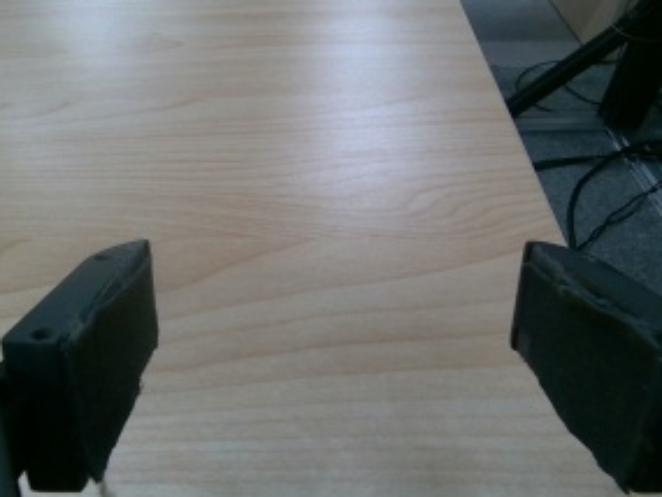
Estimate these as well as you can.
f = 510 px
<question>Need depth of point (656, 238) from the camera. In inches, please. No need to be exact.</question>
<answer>Around 50 inches.</answer>
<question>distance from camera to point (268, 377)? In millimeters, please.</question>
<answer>About 148 millimeters.</answer>
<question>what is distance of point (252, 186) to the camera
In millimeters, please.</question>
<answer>About 205 millimeters from the camera.</answer>
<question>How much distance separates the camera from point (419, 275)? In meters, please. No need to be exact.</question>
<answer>Close to 0.17 meters.</answer>
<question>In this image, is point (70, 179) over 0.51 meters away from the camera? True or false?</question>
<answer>false</answer>
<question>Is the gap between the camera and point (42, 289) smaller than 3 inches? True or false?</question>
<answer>false</answer>
